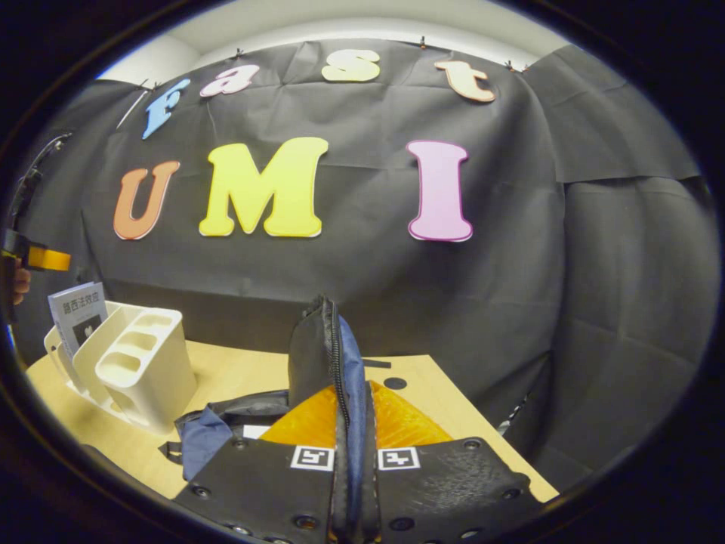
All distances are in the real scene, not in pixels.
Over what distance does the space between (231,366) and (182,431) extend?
0.301 m

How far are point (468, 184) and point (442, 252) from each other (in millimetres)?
218

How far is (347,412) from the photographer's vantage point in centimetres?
9.5

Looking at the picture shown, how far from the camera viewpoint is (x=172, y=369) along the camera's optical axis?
0.974 ft

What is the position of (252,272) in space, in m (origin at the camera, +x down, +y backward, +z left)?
(-0.004, -0.597, 0.281)

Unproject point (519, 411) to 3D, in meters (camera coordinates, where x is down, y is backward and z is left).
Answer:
(0.550, -0.627, -0.586)

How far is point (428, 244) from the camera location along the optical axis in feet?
1.926

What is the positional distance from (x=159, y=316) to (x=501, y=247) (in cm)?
82.2

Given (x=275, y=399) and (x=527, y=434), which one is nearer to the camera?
(x=275, y=399)

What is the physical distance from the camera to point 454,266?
60.2 centimetres

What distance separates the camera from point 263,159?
1.889 feet

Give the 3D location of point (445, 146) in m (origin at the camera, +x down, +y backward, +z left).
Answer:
(-0.379, -0.550, -0.220)

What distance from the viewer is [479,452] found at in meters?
0.053

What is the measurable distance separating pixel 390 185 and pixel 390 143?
0.489 ft

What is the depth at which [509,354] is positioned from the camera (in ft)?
2.040

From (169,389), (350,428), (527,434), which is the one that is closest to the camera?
(350,428)

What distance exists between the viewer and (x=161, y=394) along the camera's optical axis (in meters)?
0.238

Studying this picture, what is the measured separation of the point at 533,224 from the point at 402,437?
73.2 cm

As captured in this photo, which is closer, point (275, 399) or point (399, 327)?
point (275, 399)

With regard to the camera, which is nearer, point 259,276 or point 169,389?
point 169,389

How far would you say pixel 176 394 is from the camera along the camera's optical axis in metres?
0.287

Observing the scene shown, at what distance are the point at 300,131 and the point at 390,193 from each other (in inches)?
13.03

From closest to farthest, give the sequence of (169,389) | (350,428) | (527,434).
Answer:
(350,428) → (169,389) → (527,434)
